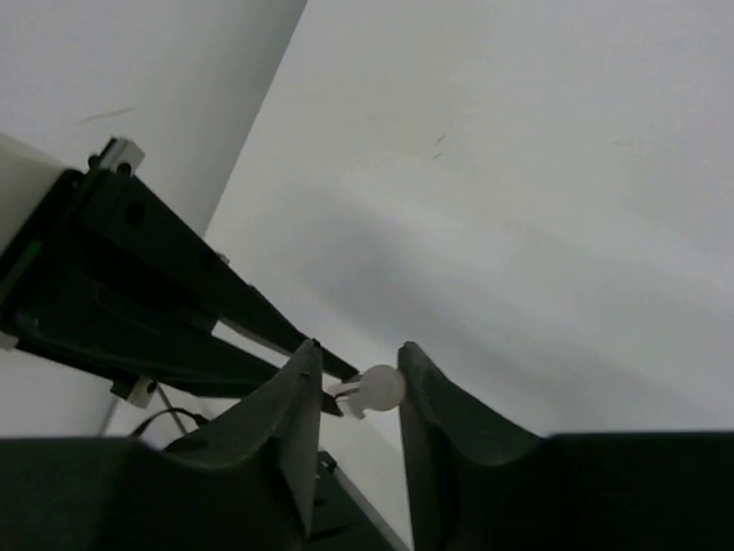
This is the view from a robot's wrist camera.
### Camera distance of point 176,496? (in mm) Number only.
41

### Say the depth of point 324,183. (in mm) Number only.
588

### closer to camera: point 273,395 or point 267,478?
point 267,478

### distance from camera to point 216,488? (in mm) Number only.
44

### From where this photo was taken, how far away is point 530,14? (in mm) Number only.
445

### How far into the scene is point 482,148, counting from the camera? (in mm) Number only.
448

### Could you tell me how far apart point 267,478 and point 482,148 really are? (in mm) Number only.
428

